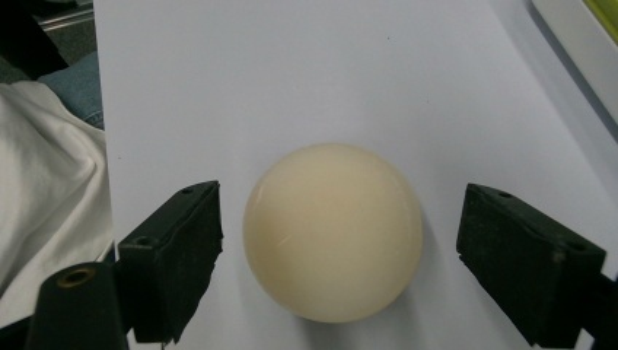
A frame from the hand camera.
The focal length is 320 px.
Give a pixel on a round cream soap bar, and its distance along the optical axis in centimetres.

(333,231), 11 centimetres

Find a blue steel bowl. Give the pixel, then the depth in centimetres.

I can't answer that: there isn't a blue steel bowl in the photo.

